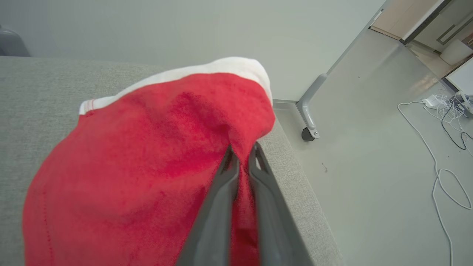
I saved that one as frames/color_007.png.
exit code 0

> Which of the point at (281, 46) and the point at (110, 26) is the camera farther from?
point at (281, 46)
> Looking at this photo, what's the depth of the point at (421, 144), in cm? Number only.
112.3
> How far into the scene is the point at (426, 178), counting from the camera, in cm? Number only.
93.4
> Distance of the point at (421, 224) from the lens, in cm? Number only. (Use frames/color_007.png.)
74.2
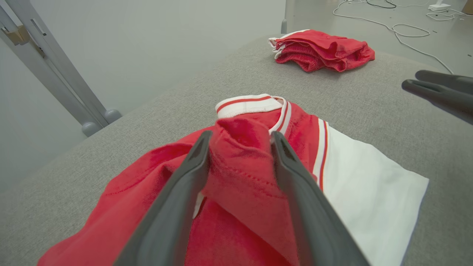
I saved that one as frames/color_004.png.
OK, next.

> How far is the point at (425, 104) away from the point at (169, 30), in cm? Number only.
64.9
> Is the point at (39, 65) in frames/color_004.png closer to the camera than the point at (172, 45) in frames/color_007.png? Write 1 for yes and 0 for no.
1
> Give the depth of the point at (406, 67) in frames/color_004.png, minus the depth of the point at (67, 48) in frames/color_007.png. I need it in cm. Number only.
-10.0
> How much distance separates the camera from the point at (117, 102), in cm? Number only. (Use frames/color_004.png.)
54.3
